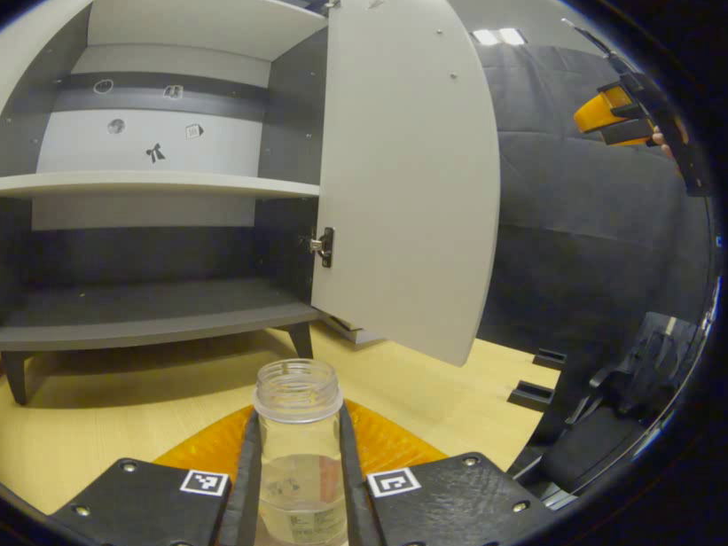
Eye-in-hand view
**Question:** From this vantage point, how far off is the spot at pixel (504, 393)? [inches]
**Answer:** 17.3

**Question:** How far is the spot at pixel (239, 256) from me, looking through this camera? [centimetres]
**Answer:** 57.7

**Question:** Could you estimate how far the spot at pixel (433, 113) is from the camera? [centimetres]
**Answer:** 26.2

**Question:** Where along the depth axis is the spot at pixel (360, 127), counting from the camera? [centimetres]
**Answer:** 33.3

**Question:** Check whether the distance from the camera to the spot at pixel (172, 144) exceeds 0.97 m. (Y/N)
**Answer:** N.

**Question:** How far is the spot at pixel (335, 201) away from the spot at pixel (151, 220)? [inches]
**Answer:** 14.2

